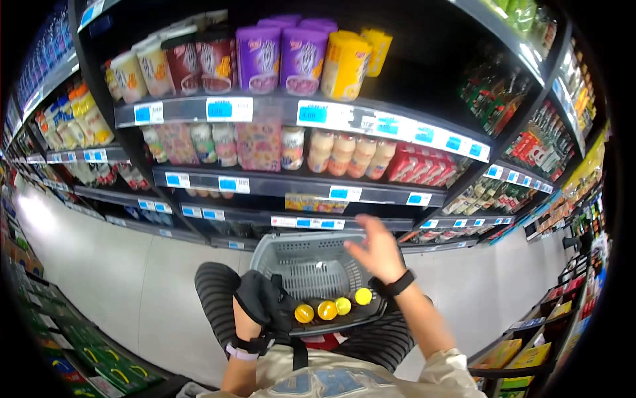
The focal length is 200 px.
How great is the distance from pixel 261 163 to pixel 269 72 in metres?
0.24

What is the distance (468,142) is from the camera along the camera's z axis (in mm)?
315

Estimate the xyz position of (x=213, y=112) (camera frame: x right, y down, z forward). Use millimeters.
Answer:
(-152, -121, 287)

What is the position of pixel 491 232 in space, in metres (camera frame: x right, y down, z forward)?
(1.329, 0.319, 0.988)

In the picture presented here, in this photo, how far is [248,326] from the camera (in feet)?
0.92

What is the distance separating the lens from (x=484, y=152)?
327 mm

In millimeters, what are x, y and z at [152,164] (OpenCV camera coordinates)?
(-435, -66, 445)

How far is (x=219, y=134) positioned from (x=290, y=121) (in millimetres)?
157

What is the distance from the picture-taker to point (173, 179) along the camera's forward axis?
1.497ft

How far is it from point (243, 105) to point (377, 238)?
1.044 feet

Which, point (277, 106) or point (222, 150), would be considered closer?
point (277, 106)

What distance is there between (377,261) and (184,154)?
0.49 metres

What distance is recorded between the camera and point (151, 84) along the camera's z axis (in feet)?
0.81

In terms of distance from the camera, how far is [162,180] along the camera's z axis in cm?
45.4

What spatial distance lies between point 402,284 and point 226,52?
458mm

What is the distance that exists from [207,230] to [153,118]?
2.243 feet

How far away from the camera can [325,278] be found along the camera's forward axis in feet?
3.08

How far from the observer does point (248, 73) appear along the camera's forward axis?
25.3 cm

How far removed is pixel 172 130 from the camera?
0.36m
